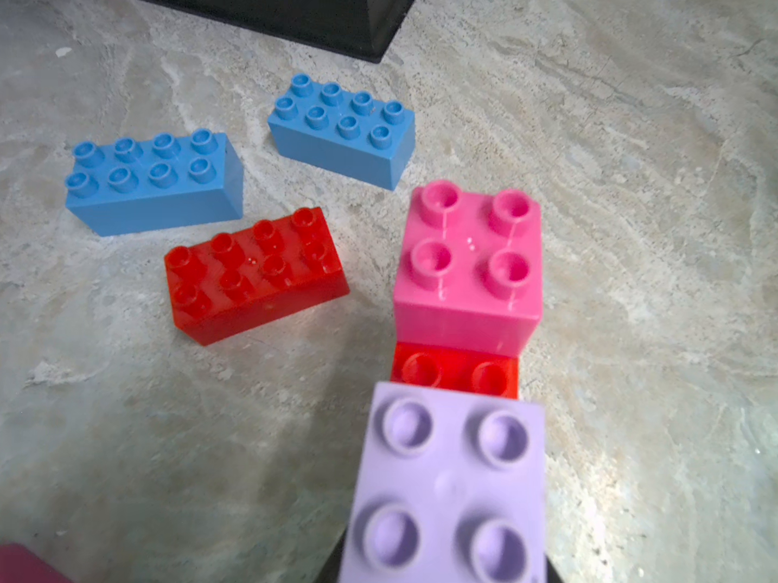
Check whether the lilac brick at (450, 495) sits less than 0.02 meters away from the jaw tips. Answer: Nope
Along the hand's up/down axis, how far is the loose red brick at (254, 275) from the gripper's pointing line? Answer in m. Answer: up 0.042
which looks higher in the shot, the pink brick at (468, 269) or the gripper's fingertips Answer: The pink brick at (468, 269)
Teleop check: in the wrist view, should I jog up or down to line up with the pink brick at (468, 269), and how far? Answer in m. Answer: up 0.065
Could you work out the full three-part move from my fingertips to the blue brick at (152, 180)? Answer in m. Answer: left 0.116, up 0.072, forward 0.099
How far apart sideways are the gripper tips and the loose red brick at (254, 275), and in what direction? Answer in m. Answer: left 0.070
